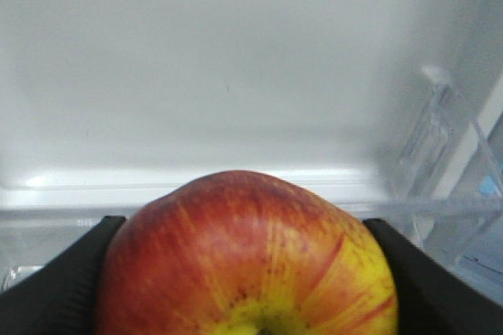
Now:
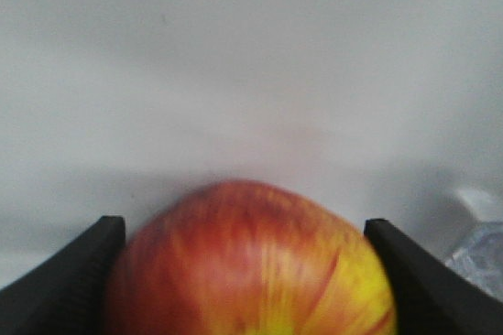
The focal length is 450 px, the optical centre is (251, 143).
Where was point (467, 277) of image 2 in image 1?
[431, 127]
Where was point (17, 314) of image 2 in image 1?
on the gripper
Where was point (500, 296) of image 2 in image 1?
[452, 138]
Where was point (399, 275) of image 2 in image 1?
on the gripper
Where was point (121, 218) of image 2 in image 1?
on the gripper
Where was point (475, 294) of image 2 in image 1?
on the gripper
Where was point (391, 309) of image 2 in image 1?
on the gripper
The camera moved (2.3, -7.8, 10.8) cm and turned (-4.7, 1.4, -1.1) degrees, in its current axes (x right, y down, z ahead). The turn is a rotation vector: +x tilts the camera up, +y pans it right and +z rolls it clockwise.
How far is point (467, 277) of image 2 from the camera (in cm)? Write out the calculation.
In image 1: (431, 127)
Lens distortion: small
With the camera's turn undone = (431, 127) rotated by (4.7, -1.4, 1.1) degrees = (420, 94)
Disparity in y = 94 - 277 = -183 px
Pixels from centre = 94 - 143 = -49 px
Depth = (focal length * move down - pixels from centre * move ahead) / disparity = (450 * (-7.8) - (-49) * 10.8) / (-183) = (-3510 - (-529.2)) / (-183) = -2980.8 / (-183) = 16.3 cm
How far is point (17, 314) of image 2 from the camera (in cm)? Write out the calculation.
In image 1: it moves with the camera, so can't triangulate
Depth by eye: about 7.2 cm
